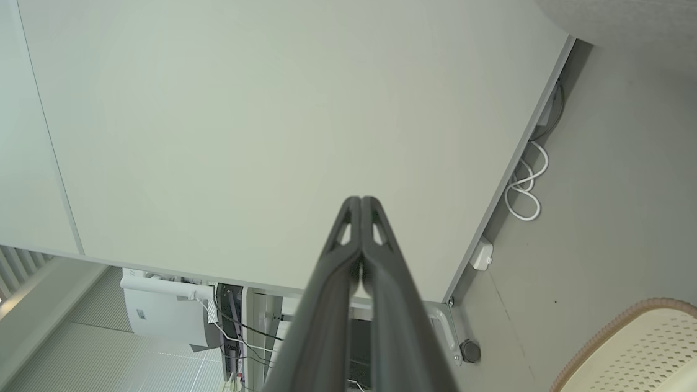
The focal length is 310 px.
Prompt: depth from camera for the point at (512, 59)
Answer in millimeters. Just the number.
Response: 635

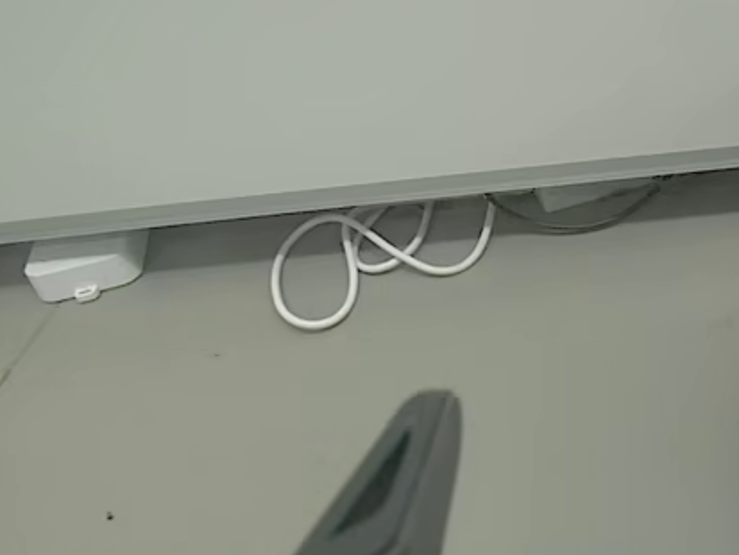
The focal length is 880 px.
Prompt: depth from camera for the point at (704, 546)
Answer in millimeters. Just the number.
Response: 499

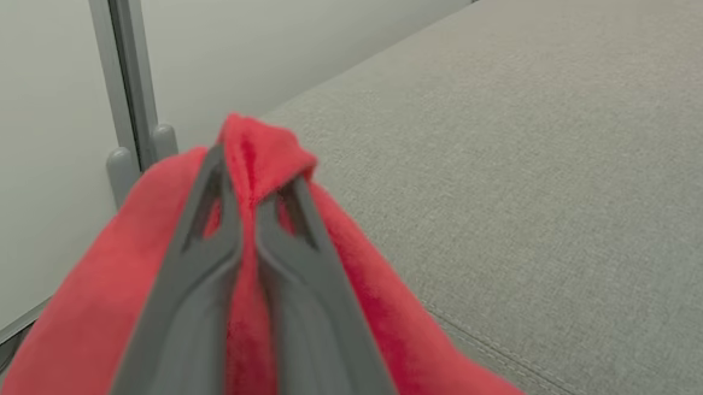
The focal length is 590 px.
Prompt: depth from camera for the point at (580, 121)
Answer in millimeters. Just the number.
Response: 583

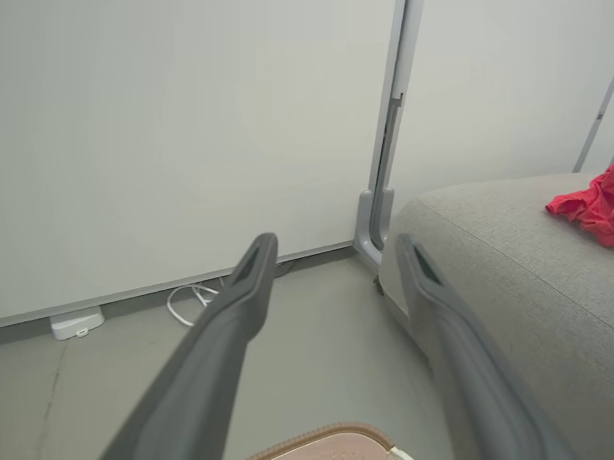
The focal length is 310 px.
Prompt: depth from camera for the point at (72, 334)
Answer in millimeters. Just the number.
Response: 719

